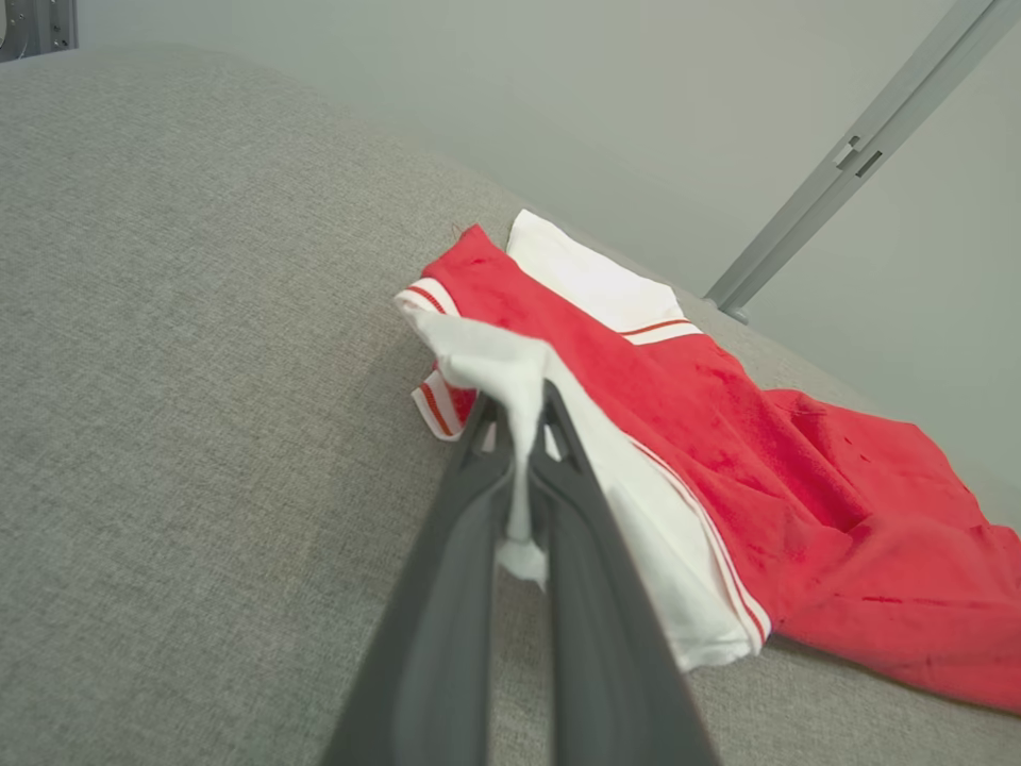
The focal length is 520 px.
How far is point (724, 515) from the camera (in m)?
0.18
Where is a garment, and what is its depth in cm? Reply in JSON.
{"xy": [874, 570], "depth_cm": 21.0}
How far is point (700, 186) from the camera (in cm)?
64.5
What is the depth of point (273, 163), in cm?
27.8
